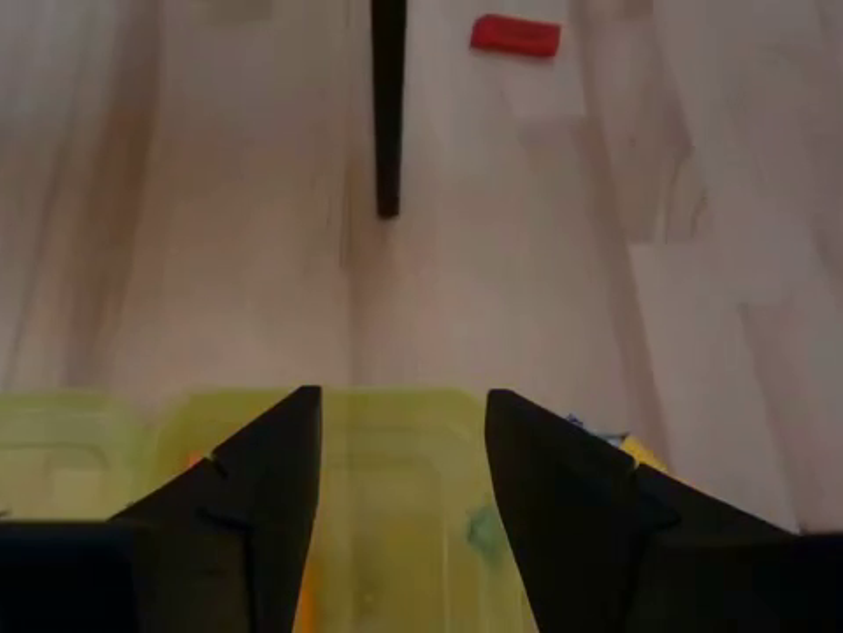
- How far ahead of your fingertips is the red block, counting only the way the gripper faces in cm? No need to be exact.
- 27 cm
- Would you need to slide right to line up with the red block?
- Yep
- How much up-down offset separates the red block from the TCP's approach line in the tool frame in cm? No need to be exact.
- Up: 10 cm
